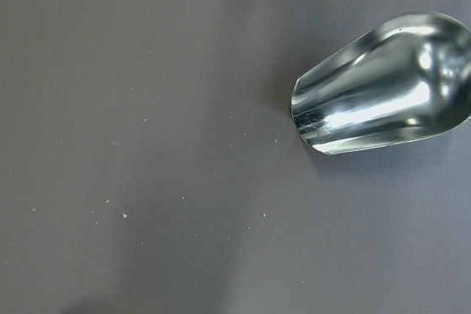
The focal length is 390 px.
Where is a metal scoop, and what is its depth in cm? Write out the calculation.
Location: (389, 85)
Opposite edges: (389, 20), (415, 139)
Apparent size = √((415 - 389)² + (139 - 20)²) = 122 px
Physical size ≈ 9.6 cm
Depth = focal length × physical size / apparent size = 390 × 9.6 / 122 = 30.7 cm
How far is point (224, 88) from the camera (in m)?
0.336
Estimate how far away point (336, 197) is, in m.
0.321
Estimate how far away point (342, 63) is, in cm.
31.5
